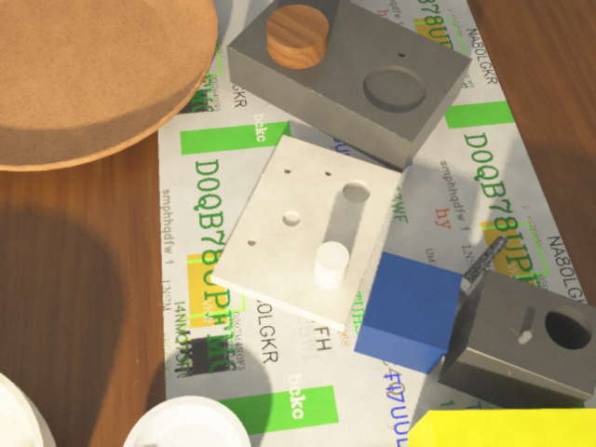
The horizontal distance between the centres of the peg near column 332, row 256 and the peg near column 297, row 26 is 17.6 centimetres.
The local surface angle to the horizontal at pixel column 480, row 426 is 0 deg.
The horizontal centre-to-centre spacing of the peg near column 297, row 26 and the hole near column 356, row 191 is 11.8 centimetres.
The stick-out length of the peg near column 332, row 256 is 2.8 centimetres.
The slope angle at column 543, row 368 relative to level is 0 deg.
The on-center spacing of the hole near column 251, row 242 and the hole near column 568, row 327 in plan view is 18.8 centimetres.
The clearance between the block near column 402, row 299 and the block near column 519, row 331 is 0.6 centimetres.
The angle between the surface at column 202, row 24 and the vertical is 63 deg.
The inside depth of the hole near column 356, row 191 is 0.8 centimetres.
